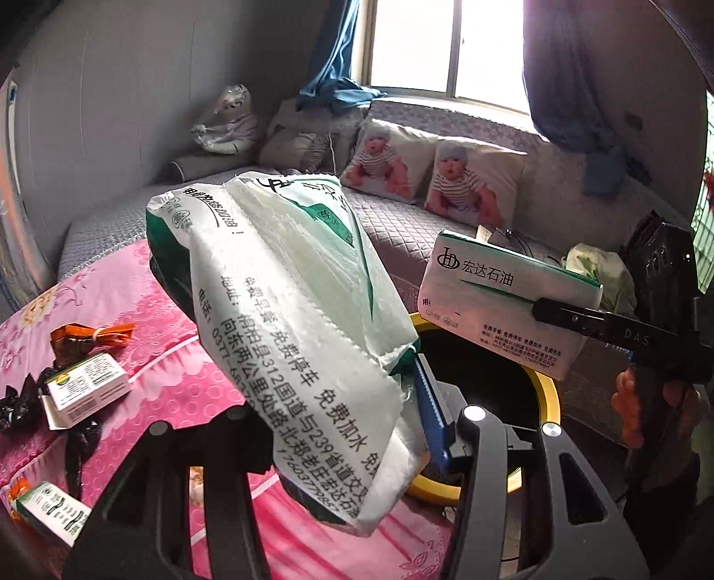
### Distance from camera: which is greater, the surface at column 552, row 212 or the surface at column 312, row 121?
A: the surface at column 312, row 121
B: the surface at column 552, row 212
A: the surface at column 312, row 121

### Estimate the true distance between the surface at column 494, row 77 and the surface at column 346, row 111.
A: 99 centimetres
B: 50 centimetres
A: 99 centimetres

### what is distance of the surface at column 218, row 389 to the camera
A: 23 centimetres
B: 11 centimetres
A: 23 centimetres

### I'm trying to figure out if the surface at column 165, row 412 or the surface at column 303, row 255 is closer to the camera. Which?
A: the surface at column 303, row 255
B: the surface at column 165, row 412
A: the surface at column 303, row 255

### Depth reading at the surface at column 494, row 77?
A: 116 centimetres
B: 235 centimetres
A: 116 centimetres

